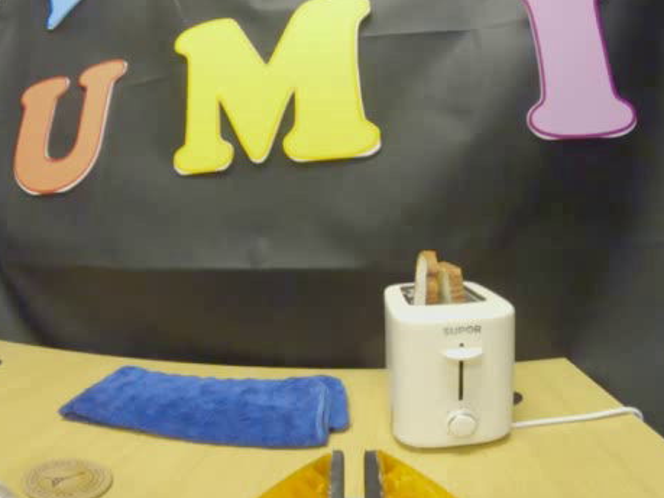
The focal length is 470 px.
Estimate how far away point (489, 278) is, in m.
0.61
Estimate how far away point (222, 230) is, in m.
0.69
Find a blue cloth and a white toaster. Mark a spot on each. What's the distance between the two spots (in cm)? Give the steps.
Blue cloth: pixel (248, 413), depth ≈ 50.1 cm
White toaster: pixel (453, 336), depth ≈ 40.3 cm
Offset in the image plane ≈ 24.8 cm
Depth offset = 50.1 - 40.3 = 9.8 cm
Total distance = sqrt(offset in the image plane^2 + depth offset^2) = sqrt(24.8^2 + 9.8^2) = 26.7 cm
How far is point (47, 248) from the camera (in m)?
0.76
